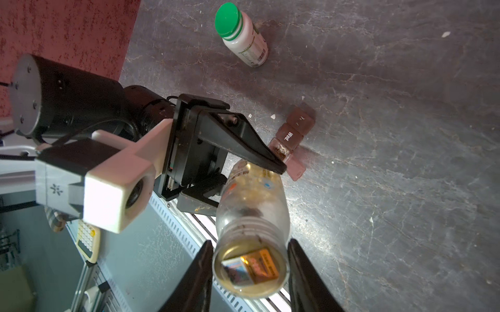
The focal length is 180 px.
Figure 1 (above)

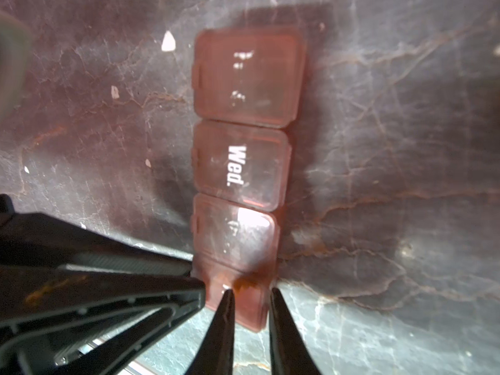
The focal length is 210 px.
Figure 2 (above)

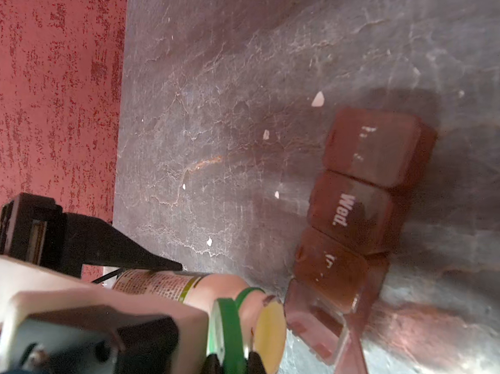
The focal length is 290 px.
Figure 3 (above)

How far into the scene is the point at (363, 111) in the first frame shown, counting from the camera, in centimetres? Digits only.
26.4
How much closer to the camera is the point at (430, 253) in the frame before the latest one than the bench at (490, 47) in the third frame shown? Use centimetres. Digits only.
3.7
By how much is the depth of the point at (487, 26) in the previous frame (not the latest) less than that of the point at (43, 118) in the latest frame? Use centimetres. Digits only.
49.0
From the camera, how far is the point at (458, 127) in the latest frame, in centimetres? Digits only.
12.6
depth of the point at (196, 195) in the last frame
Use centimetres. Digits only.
30.3
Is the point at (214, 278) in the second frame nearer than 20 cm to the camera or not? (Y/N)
Y.
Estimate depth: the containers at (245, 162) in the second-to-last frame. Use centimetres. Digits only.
7.8
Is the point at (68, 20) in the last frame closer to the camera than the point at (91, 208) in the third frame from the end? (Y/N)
N.
